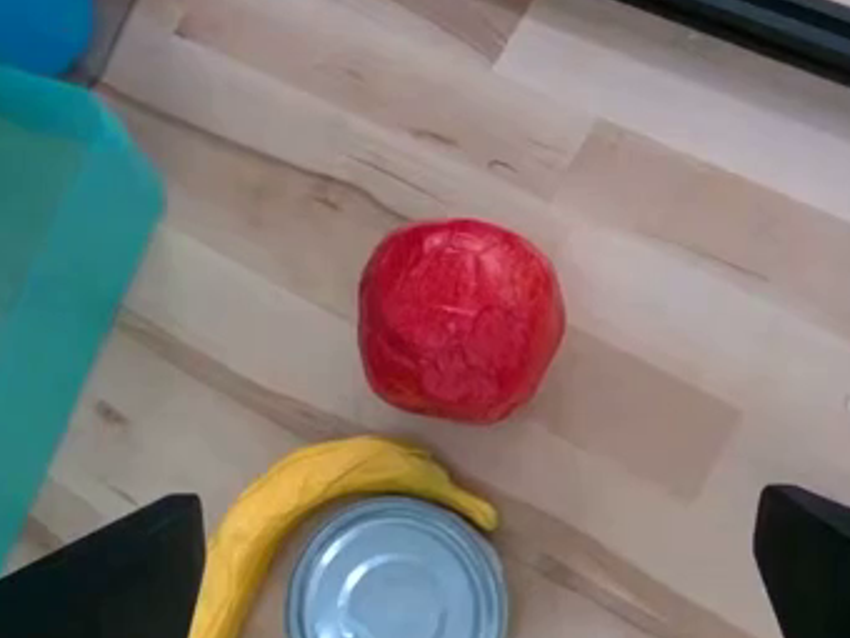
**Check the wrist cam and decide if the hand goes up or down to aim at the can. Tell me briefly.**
Go down.

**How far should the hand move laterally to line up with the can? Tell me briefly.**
Approximately 0.8 inches left.

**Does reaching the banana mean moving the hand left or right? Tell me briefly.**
My answer: left.

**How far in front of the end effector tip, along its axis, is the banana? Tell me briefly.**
Looks like 7.8 inches.

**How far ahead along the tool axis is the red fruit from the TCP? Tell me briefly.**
About 6.8 inches.

